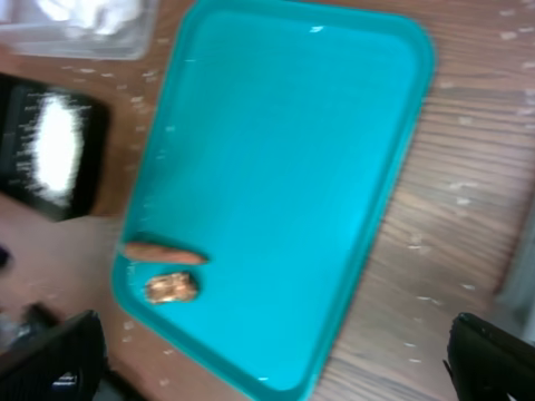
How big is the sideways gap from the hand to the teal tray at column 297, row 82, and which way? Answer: 0.021 meters to the right.
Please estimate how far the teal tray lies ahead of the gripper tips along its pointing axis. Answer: Approximately 0.331 meters.
